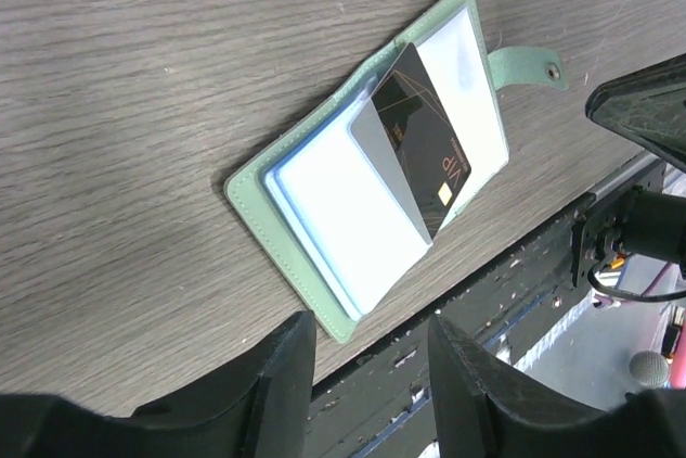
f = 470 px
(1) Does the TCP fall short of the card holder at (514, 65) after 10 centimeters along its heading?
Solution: Yes
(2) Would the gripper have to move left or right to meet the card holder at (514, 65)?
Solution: Right
